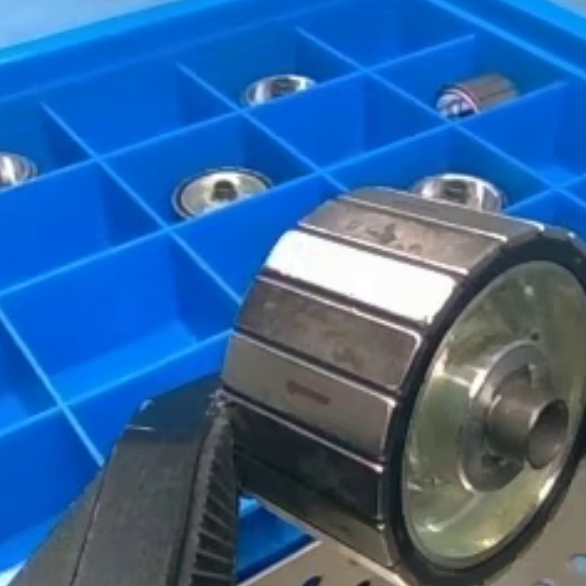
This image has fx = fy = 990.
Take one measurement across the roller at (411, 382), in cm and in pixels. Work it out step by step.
Actual size ≈ 3.4 cm
Edges: (364, 554), (460, 207)
Size in pixels = √((460 - 364)² + (554 - 207)²) = 360 px
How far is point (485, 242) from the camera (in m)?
0.091
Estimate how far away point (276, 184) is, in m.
0.344
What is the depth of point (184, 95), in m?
0.381
